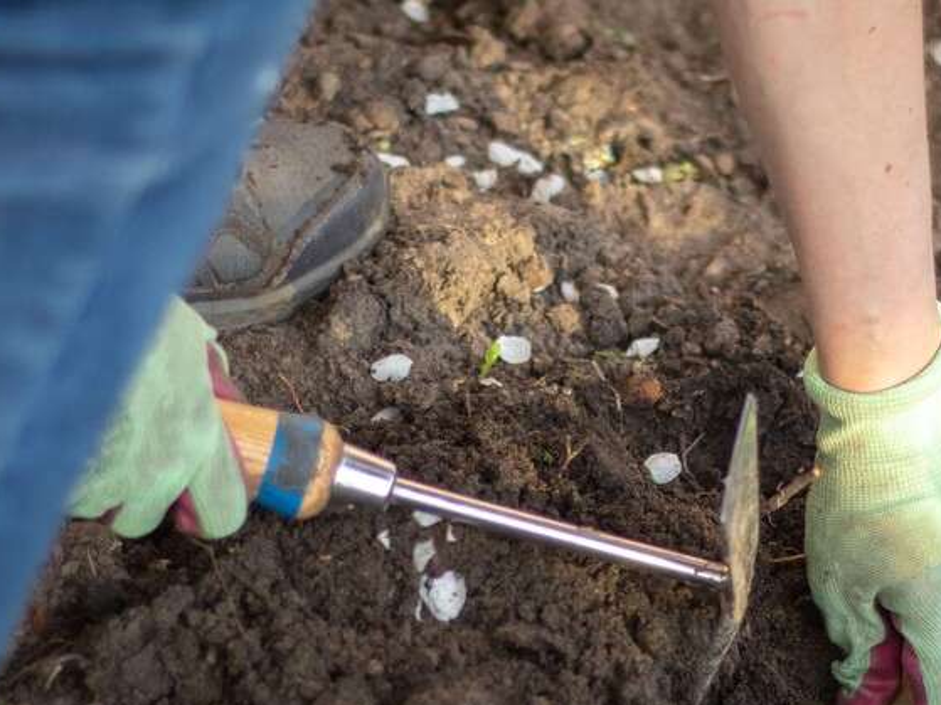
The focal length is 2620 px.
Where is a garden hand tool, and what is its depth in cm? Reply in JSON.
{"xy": [372, 482], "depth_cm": 101.6}
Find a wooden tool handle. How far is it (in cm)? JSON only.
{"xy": [283, 456], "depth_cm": 100.3}
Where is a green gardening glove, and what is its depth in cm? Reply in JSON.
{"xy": [909, 557], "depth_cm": 110.8}
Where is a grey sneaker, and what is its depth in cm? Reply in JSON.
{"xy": [261, 226], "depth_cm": 118.5}
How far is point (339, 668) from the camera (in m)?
1.04
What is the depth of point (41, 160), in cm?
71.8
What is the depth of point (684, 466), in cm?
117.1
